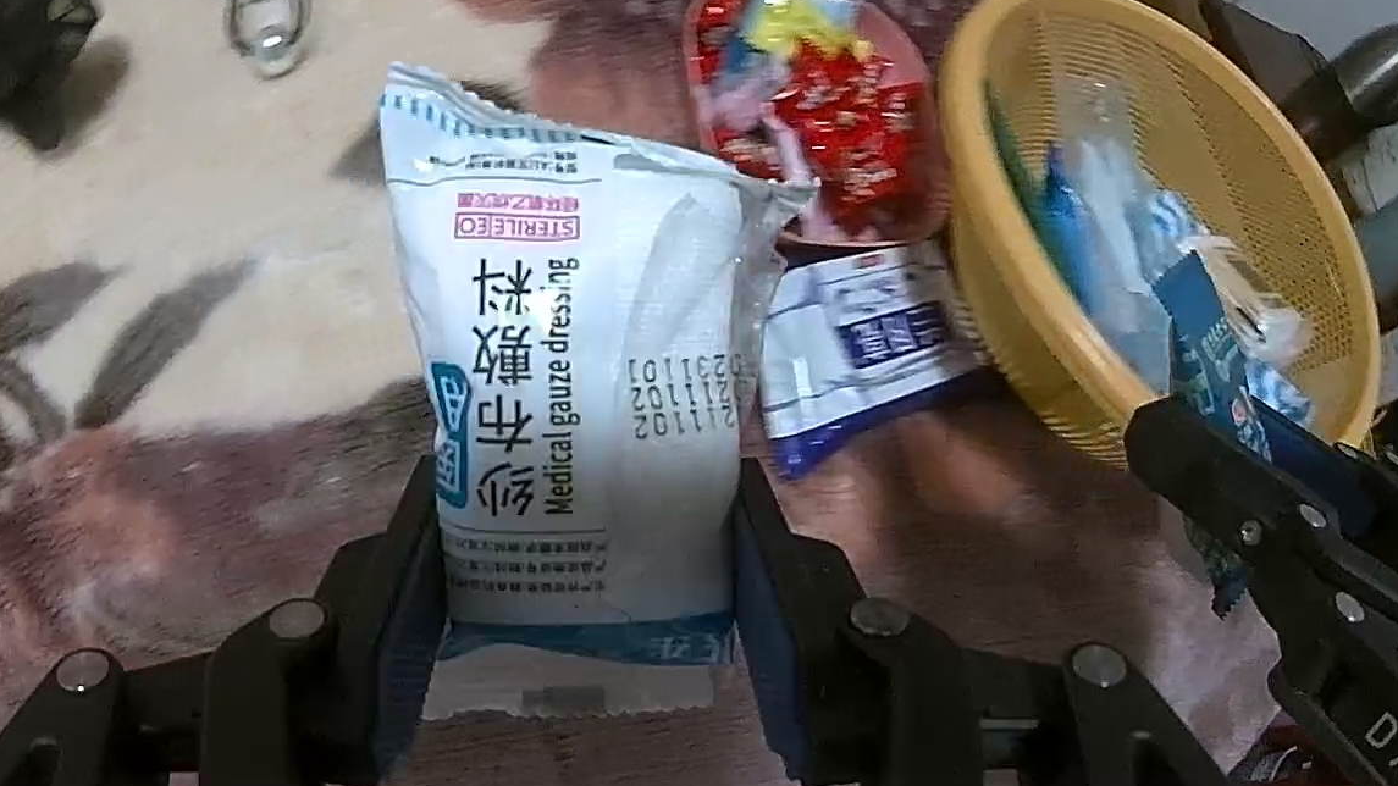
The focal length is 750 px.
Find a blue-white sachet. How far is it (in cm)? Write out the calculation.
Location: (860, 355)
Endpoints: (816, 261), (883, 422)
Apparent size = √((883 − 816)² + (422 − 261)²) = 174 px
Actual size ≈ 7.3 cm
Depth = focal length × actual size ÷ apparent size = 750 × 7.3 ÷ 174 = 31.5 cm
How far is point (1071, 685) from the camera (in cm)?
6.2
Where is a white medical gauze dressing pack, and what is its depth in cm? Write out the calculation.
Location: (579, 355)
Endpoints: (505, 630), (592, 130)
Apparent size = √((592 − 505)² + (630 − 130)²) = 508 px
Actual size ≈ 7.3 cm
Depth = focal length × actual size ÷ apparent size = 750 × 7.3 ÷ 508 = 10.8 cm
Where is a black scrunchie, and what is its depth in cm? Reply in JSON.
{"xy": [5, 50], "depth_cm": 24.5}
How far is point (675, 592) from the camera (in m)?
0.103
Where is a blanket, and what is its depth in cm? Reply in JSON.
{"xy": [237, 258], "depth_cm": 28.9}
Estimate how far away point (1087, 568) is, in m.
0.265
